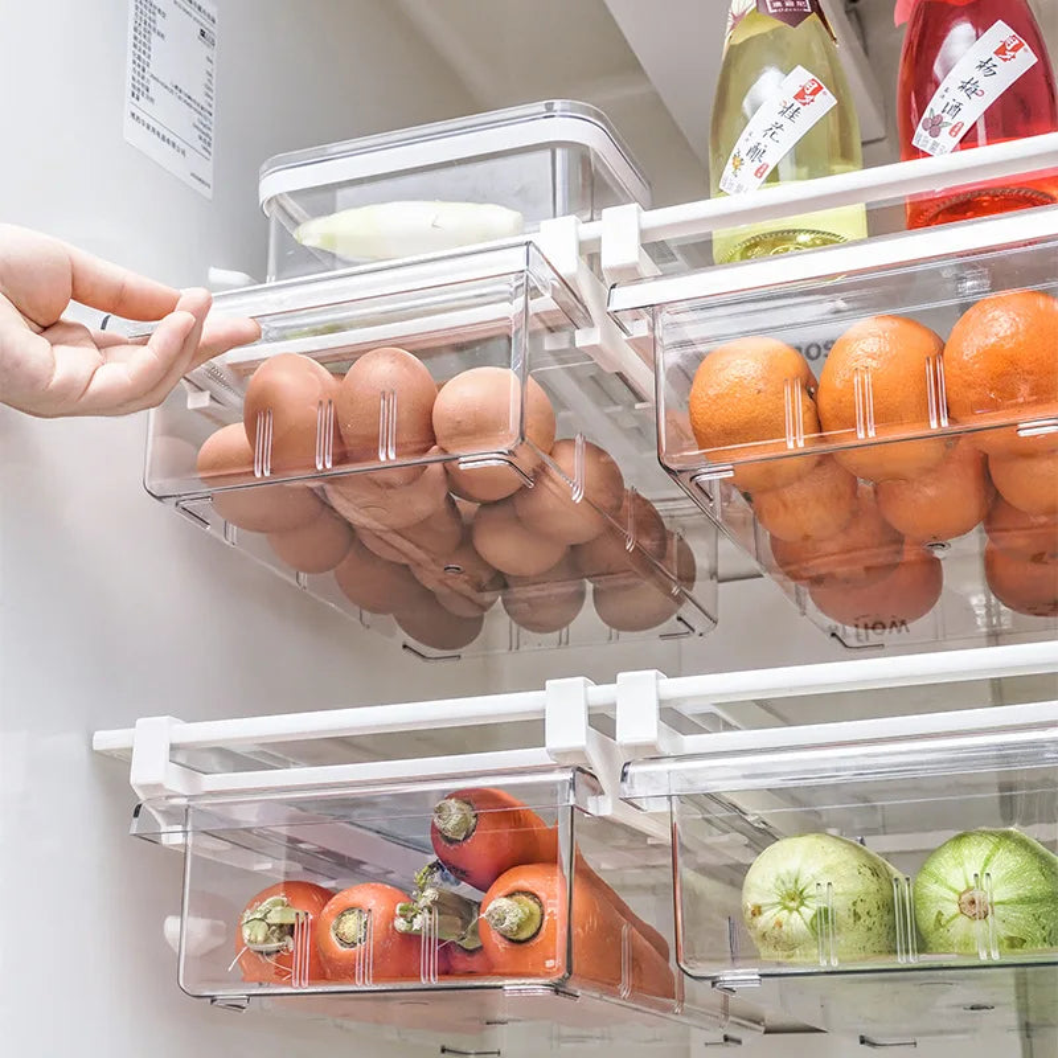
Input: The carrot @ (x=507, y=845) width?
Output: 4.3 cm
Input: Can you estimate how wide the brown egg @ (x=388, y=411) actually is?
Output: 4.4 cm
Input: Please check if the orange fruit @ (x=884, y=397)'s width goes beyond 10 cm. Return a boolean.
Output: false
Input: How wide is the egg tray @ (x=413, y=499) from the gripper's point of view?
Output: 20.2 cm
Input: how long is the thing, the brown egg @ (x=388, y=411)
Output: 6.3 cm
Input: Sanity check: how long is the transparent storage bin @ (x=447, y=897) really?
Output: 25.1 cm
